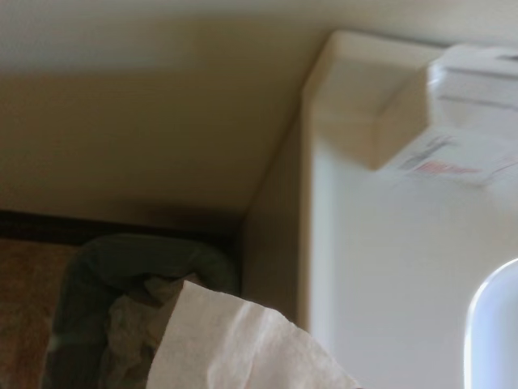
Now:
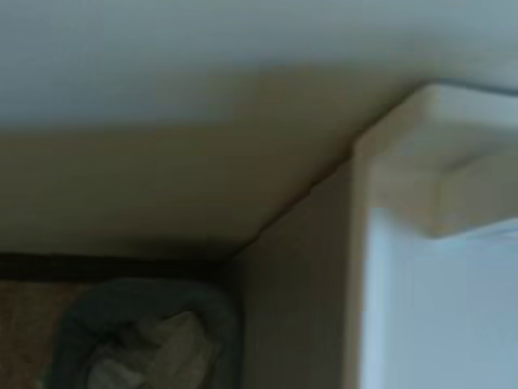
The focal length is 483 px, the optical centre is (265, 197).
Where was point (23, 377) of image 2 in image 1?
[40, 328]
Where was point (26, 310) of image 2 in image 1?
[46, 267]
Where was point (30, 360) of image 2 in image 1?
[47, 313]
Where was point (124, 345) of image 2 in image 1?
[129, 299]
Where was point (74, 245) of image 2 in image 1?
[87, 204]
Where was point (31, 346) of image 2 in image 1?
[48, 300]
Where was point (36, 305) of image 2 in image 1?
[56, 263]
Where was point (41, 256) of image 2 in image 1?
[59, 214]
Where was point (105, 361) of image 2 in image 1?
[111, 312]
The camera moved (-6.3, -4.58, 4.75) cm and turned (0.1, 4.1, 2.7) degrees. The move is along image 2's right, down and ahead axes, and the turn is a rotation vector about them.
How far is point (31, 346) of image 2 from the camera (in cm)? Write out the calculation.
Same point in image 1: (48, 300)
Lens distortion: small
Without the rotation = (48, 300) rotated by (-0.1, -4.1, -2.7) degrees = (10, 316)
Shift in y = 316 − 346 = -30 px
Pixels from centre = 316 − 197 = 119 px
Depth = (focal length × move down − pixels from centre × move ahead) / shift = (483 × (-4.58) − 119 × 4.75) / (-30) = (-2212.14 − 565.25) / (-30) = -2777.39 / (-30) = 92.6 cm
